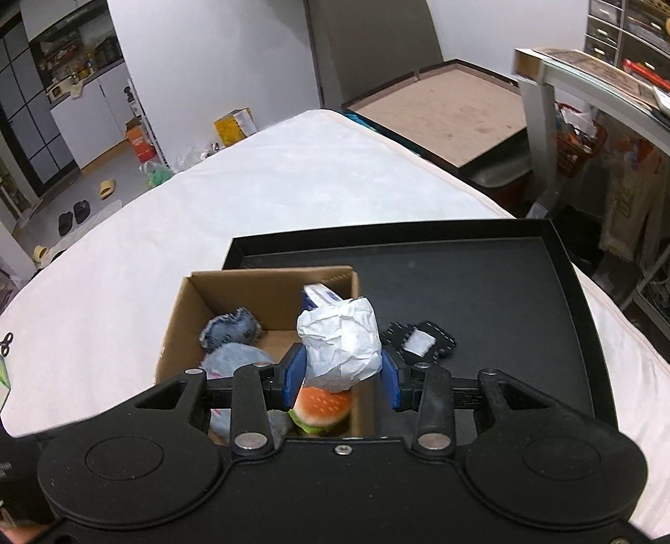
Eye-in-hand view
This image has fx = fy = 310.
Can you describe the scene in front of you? A gripper with blue pads is at a crumpled white item, above an open cardboard box holding soft grey-blue items and a toy burger. The box sits by a large black tray on a white-covered surface. Behind it are a cluttered room, a board-like tray and some footwear on the floor.
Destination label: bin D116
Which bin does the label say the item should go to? The label says the item should go to bin D116.
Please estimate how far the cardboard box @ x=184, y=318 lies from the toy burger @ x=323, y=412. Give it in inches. 5.5
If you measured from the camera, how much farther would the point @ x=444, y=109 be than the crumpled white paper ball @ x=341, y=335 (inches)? 18.4
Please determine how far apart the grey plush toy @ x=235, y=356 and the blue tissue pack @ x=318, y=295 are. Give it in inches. 3.4
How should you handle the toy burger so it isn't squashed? Grip it gently around the sides.
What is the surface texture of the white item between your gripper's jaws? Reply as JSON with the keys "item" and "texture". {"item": "white item between the jaws", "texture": "crumpled"}
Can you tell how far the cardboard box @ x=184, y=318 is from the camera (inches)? 9.5
